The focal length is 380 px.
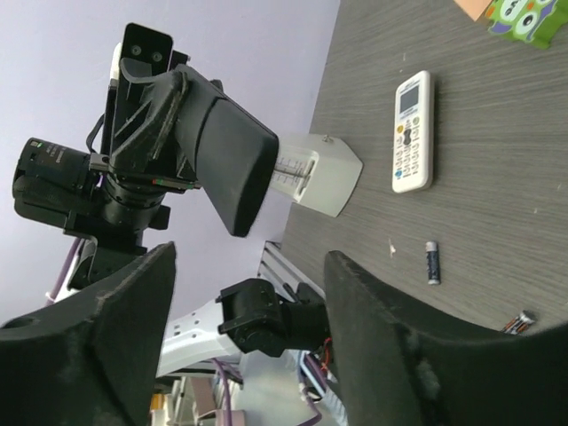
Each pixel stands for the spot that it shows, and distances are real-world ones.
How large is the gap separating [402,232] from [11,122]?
645 mm

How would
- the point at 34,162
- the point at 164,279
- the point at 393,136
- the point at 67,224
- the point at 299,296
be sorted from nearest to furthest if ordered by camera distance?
1. the point at 164,279
2. the point at 34,162
3. the point at 67,224
4. the point at 393,136
5. the point at 299,296

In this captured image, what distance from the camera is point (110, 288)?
96 millimetres

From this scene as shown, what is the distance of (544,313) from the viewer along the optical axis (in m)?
0.287

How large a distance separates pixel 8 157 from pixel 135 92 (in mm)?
512

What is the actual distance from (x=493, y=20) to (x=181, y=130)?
0.311m

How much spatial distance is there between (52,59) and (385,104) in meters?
0.548

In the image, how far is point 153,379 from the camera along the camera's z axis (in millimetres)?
120

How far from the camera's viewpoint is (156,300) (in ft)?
0.396

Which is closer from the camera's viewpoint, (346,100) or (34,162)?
(34,162)

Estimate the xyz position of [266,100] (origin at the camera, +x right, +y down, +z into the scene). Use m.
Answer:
(-0.036, -0.224, 0.767)

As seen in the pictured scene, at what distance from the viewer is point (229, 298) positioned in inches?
19.32

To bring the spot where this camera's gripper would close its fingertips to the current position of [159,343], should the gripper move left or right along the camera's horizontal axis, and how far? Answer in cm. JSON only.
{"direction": "left", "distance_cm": 2.8}

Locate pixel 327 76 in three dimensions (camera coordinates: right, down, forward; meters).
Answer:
(0.076, -0.245, 0.699)

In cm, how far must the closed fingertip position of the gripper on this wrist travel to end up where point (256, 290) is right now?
35.0

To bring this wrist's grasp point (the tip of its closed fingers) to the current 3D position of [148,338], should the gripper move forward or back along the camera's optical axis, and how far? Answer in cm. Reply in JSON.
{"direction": "back", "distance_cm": 3.7}

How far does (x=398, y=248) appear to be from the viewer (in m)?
0.443

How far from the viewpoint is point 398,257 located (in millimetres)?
438

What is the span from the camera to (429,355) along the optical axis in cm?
6.4

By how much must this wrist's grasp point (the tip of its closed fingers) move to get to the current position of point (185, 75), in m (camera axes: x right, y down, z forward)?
(-0.039, -0.091, 0.054)

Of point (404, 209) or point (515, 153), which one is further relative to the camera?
point (404, 209)

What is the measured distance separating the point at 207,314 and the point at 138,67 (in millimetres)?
319

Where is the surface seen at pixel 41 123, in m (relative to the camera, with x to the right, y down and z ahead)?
(-0.422, -0.155, 0.633)

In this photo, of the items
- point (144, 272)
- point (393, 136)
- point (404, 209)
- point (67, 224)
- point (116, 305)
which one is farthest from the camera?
point (393, 136)

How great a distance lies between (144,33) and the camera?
31.5 centimetres

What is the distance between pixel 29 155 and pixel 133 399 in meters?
0.279

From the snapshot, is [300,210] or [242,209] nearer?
[242,209]
